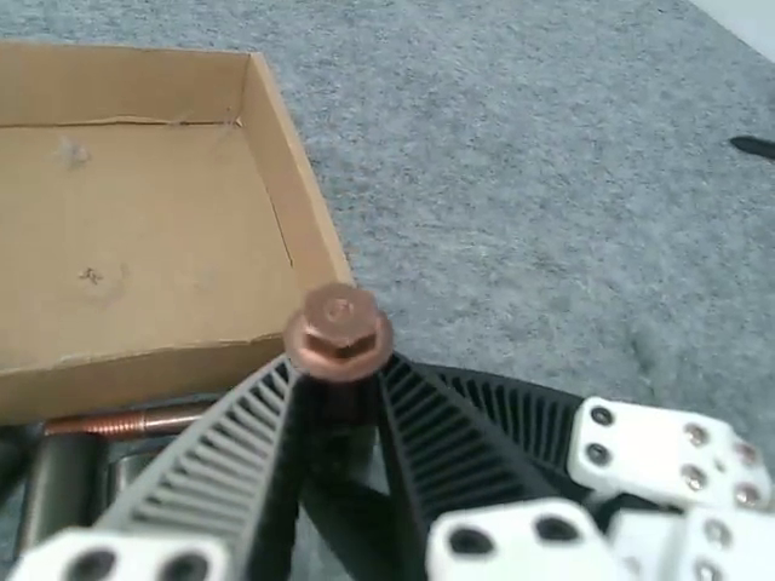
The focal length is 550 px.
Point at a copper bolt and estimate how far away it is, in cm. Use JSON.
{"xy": [337, 338], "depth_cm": 11.1}
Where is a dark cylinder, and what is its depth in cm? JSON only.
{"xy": [63, 484], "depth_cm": 15.6}
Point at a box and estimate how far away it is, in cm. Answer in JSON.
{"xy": [167, 233], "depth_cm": 23.6}
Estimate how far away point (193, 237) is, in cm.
23.7
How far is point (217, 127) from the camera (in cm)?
27.7
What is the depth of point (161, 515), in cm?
7.9
